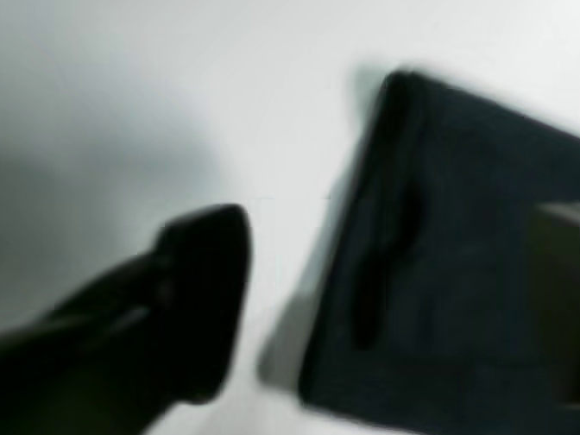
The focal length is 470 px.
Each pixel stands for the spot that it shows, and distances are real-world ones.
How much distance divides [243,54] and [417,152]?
90 mm

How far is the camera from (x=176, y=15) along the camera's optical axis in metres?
0.227

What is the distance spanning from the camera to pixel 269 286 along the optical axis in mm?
202

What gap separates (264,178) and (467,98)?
0.101 meters

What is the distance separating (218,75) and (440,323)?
0.482ft

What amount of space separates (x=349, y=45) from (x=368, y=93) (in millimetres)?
26

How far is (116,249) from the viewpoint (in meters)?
0.204

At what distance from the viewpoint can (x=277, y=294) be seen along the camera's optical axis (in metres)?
0.202

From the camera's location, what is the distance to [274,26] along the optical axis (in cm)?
23.0

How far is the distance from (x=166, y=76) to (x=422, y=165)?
118 millimetres

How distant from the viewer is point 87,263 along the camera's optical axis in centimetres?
20.4

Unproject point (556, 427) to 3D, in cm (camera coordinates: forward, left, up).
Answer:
(18.5, -11.7, -9.4)

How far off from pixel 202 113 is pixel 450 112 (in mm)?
111

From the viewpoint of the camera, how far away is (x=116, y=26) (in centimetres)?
22.5

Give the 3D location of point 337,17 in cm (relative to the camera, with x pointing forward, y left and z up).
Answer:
(23.2, -2.4, 9.7)

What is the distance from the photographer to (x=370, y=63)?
22.7 centimetres

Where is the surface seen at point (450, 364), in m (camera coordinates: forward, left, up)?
(0.190, -0.068, -0.064)

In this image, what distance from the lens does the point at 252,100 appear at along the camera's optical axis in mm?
222
